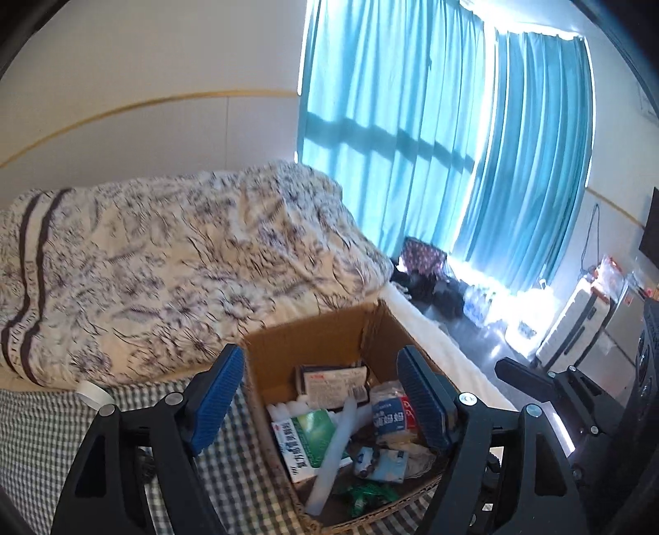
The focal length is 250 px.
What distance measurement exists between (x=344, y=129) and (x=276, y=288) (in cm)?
108.6

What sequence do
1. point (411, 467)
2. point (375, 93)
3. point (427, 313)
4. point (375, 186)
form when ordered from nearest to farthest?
point (411, 467)
point (375, 93)
point (375, 186)
point (427, 313)

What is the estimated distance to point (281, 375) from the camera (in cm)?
39.5

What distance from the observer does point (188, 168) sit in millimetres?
918

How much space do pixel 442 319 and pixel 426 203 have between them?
0.86 metres

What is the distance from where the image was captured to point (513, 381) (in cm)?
13.8

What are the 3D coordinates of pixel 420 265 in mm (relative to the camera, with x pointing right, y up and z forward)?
(766, 126, 1824)

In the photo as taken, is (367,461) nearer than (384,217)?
Yes

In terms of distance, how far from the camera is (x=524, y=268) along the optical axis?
4.908ft

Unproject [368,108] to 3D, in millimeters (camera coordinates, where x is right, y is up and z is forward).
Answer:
(268, 950, 1137)

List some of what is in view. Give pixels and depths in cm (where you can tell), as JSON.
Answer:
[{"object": "dark booklet", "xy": [333, 382], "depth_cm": 36.6}, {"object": "white suitcase", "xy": [577, 329]}, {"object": "blue-and-red packet", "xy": [391, 416], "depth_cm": 29.6}, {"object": "white tape roll", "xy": [93, 392]}, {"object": "open cardboard box", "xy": [312, 333], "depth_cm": 36.8}, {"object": "white tube", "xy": [338, 444], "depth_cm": 25.7}]

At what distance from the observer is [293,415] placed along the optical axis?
0.33 m

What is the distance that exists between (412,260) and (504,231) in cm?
84.7

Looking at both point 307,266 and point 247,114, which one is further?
point 247,114

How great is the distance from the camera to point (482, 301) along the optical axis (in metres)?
1.42

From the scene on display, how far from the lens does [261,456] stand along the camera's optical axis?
306 mm

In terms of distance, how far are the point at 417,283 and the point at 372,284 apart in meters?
1.22

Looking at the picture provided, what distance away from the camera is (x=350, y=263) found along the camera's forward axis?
536 mm
